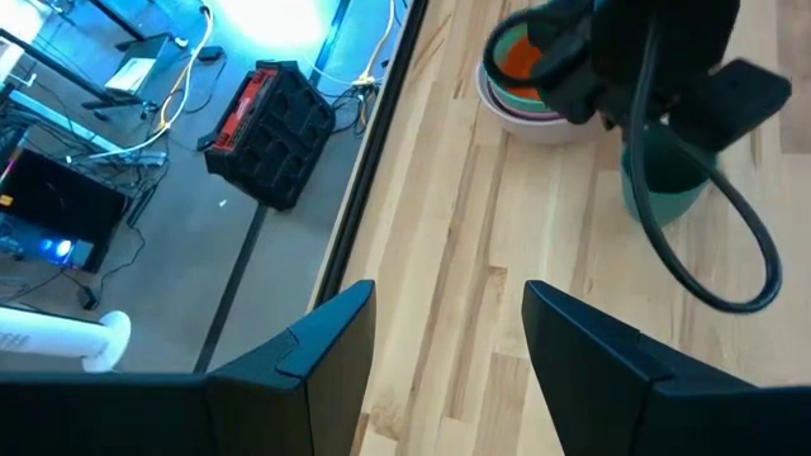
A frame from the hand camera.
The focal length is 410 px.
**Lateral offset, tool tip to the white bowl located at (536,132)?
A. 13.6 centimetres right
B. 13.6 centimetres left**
A

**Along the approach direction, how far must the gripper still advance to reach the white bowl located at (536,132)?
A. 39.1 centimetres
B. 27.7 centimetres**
A

